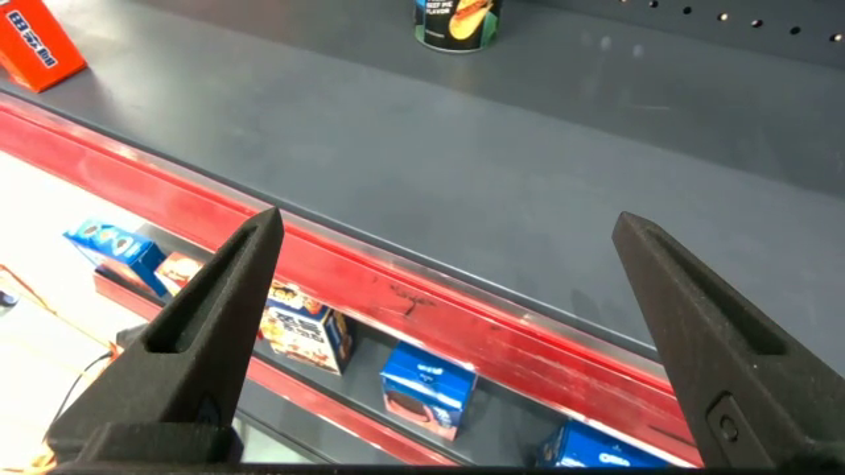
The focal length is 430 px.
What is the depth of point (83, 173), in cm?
29.2
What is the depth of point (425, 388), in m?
0.45
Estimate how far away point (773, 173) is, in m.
0.28
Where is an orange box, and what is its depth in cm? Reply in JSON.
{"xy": [42, 58], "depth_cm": 30.0}
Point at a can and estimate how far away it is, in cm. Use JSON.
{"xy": [456, 24], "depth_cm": 33.8}
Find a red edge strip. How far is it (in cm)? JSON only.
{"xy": [523, 356], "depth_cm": 22.7}
